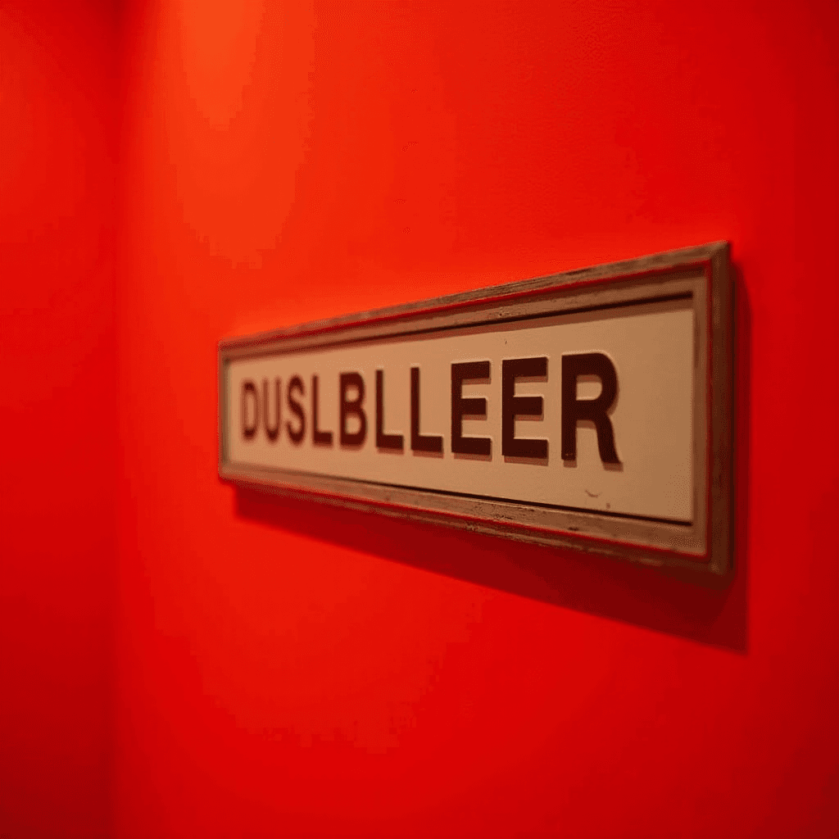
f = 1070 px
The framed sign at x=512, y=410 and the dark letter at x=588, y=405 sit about 6.7 centimeters from each other.
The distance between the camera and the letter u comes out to 103.2 centimeters.
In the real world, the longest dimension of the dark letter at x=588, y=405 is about 7.2 centimeters.
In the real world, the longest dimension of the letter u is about 6.2 centimeters.
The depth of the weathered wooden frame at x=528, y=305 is 73.3 centimeters.
